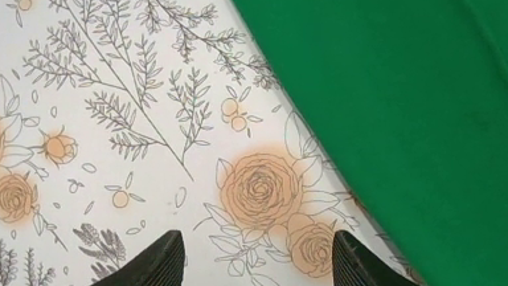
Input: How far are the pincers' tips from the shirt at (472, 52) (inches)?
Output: about 6.8 in
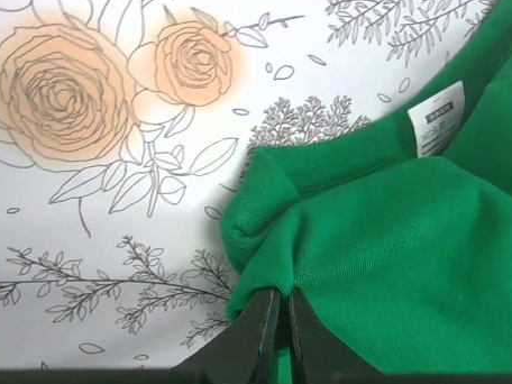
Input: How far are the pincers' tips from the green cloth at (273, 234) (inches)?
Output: about 0.9 in
